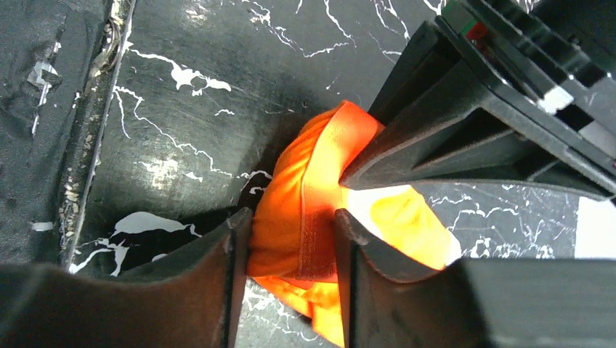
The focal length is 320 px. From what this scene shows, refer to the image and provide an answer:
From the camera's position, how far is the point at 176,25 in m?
0.131

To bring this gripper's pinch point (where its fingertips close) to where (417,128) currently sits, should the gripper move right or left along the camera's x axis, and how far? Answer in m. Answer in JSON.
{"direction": "right", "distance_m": 0.051}

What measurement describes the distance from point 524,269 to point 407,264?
0.046 m

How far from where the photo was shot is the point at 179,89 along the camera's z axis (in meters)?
0.133

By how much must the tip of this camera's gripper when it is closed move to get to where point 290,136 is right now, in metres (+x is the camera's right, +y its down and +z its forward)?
(-0.002, -0.039, 0.019)

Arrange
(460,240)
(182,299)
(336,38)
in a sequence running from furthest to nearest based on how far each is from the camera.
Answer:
1. (460,240)
2. (336,38)
3. (182,299)

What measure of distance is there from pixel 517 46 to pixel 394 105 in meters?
0.060

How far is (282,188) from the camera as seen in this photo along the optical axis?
0.140 m

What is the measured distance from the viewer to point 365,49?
0.203 m

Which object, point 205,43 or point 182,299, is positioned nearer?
point 182,299

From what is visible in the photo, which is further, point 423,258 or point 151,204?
point 423,258

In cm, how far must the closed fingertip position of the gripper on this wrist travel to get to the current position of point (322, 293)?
4.4

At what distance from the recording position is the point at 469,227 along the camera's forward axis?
297 mm

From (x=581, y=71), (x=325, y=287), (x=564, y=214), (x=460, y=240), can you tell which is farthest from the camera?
(x=564, y=214)

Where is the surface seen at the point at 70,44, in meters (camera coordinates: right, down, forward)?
(-0.084, -0.047, 0.110)

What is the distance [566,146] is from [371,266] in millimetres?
98

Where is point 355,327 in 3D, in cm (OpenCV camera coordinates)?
(1.4, 4.4, 9.1)

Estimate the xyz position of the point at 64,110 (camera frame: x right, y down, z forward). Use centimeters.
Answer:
(-8.6, -2.4, 11.0)

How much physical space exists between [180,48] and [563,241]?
0.599 metres

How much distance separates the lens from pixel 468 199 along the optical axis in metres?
0.294

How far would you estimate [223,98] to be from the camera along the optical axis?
14.5cm

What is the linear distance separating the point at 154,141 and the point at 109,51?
0.119 ft

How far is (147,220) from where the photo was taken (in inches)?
4.99

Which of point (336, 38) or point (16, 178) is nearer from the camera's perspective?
point (16, 178)

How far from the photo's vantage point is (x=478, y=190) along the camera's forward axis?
0.306 m

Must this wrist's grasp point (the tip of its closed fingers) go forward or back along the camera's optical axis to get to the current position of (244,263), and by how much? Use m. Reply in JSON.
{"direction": "back", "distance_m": 0.020}

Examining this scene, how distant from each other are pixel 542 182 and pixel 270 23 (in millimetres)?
149
